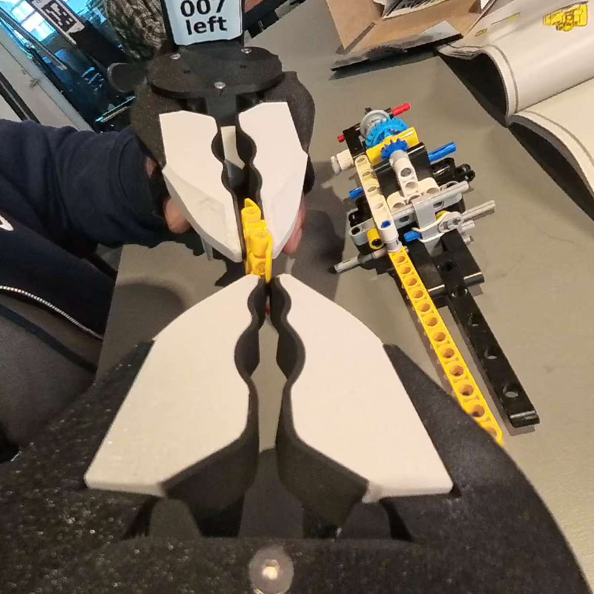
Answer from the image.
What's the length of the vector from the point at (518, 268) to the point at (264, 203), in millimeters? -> 121 millimeters
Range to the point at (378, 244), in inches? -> 7.8 inches
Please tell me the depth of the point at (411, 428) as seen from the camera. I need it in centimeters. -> 7.6 centimeters
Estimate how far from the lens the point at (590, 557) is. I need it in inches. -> 4.6 inches
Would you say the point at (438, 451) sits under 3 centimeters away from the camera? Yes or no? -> no
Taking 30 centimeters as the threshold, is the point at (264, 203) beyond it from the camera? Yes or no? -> no
